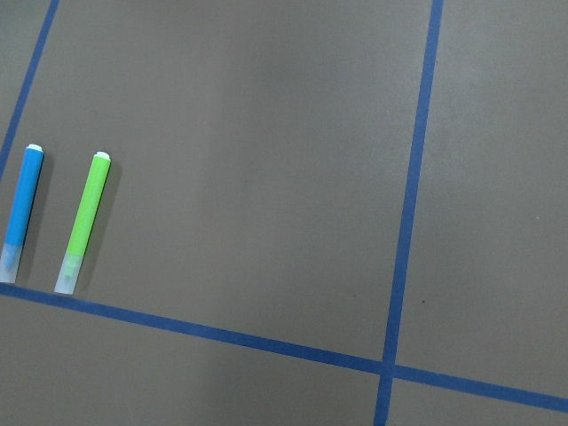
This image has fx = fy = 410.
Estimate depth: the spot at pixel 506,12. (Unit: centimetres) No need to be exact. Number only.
38

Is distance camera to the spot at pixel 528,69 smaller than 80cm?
yes

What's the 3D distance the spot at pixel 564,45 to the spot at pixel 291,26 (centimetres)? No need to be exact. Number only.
25

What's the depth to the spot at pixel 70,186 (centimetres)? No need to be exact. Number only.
40

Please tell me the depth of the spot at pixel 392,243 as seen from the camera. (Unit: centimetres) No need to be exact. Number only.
34

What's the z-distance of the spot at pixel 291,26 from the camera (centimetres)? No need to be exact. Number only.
40

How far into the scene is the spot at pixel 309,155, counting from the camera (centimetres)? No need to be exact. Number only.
37

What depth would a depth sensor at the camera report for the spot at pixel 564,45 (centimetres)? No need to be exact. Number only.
36

